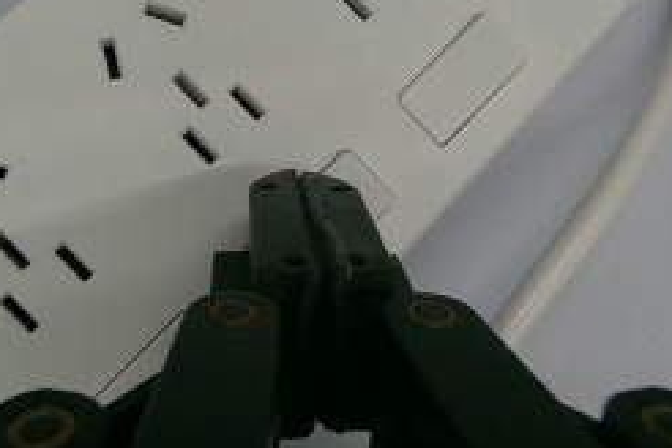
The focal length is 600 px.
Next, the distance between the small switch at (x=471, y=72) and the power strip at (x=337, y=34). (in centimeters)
That's roughly 3.0 cm.
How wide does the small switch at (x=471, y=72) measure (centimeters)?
Maybe 1.4 cm.
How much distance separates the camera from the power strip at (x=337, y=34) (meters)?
Its depth is about 0.120 m.
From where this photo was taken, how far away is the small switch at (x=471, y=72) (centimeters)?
About 12.4 cm.
